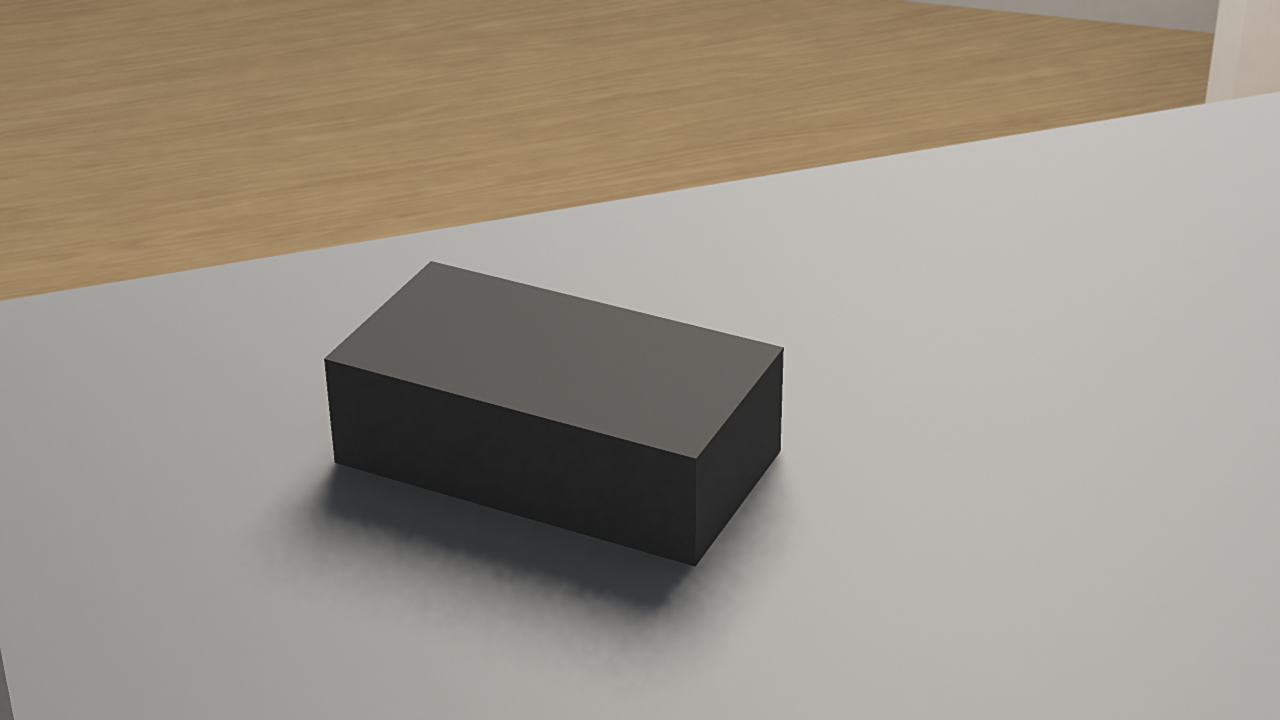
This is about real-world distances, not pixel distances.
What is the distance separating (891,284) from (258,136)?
216.7cm

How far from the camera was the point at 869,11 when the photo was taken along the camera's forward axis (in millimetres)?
2828

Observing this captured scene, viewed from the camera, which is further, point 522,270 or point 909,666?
point 522,270

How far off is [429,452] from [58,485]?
0.221 ft

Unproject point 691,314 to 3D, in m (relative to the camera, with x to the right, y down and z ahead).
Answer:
(0.010, -0.009, 0.449)

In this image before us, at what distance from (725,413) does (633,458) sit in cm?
1.8

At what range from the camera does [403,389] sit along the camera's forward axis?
1.280 feet

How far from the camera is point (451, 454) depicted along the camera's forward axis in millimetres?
393

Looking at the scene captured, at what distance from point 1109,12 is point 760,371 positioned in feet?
8.20

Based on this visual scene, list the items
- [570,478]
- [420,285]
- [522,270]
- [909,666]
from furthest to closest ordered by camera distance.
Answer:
[522,270]
[420,285]
[570,478]
[909,666]

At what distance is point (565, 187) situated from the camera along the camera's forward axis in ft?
8.04

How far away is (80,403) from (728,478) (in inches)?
4.98

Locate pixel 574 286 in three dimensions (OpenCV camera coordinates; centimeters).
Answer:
(-1.3, -1.5, 45.8)

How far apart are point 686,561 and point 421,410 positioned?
0.174ft

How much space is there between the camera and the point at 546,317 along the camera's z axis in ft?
1.33

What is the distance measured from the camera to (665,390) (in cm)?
38.5

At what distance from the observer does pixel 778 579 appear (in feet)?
1.24

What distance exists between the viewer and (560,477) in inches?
15.12

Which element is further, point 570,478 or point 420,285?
point 420,285

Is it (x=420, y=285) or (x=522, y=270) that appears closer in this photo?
(x=420, y=285)

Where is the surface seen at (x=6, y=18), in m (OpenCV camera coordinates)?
(-0.795, -0.428, 2.834)

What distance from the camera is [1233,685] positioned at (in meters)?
0.35

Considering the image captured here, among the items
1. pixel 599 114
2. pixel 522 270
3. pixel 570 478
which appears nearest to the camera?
pixel 570 478
